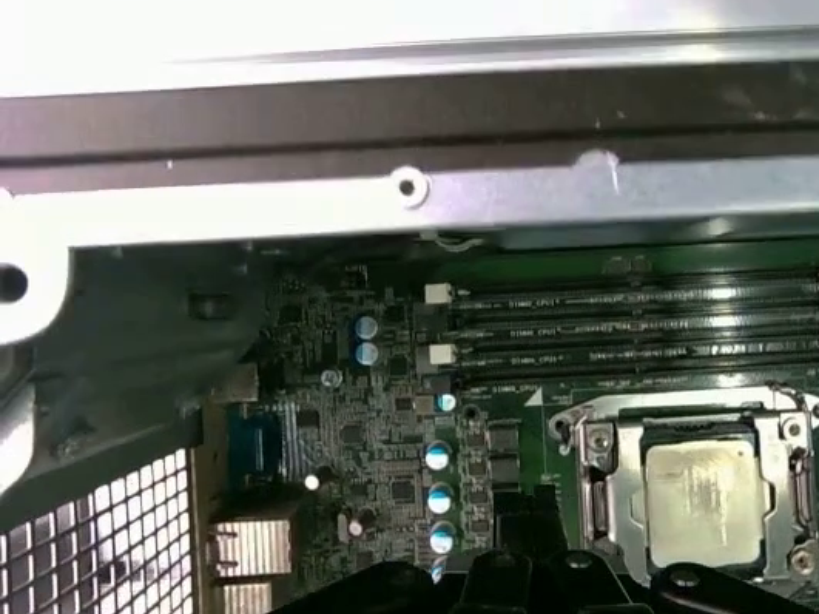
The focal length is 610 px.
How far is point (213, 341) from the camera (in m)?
0.145
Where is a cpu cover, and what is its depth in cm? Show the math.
Pixel: (611, 475)
Edge pixels: (579, 504), (813, 488)
Size in pixels = √((813 - 579)² + (504 - 488)²) = 235 px
Actual size ≈ 8.3 cm
Depth = focal length · actual size / size in pixels = 610 · 8.3 / 235 = 21.5 cm
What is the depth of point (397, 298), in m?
0.221
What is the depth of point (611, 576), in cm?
10.5
